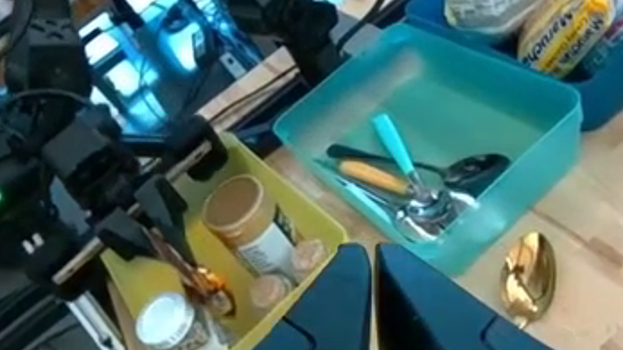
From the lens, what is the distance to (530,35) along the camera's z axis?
1.820 ft

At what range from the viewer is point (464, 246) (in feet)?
1.524

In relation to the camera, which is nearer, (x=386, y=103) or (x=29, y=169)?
(x=29, y=169)

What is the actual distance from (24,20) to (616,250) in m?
0.499

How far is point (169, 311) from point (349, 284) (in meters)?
0.385

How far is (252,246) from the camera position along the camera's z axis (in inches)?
19.41

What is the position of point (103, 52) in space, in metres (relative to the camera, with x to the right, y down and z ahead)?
(-0.987, -0.579, 2.801)

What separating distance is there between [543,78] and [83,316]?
1.615ft

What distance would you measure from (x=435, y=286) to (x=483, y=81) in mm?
518

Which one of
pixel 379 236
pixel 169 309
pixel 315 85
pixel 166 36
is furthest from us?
pixel 166 36

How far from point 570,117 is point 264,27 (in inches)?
12.80

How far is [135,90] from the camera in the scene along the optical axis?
8.563ft

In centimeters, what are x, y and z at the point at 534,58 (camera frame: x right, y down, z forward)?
(20.4, -10.7, 53.2)

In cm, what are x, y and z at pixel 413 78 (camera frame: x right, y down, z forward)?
(11.5, -10.9, 65.7)

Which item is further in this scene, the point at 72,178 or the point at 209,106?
the point at 209,106

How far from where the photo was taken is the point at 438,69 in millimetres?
627

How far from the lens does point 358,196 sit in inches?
20.85

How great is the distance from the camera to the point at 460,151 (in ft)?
1.839

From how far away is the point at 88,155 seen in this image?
0.447 metres

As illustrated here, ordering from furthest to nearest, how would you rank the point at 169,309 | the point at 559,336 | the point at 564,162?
the point at 564,162, the point at 169,309, the point at 559,336

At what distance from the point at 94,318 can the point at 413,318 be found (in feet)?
1.908

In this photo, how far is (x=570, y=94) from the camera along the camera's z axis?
18.46 inches

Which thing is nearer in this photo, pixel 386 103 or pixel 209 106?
pixel 386 103
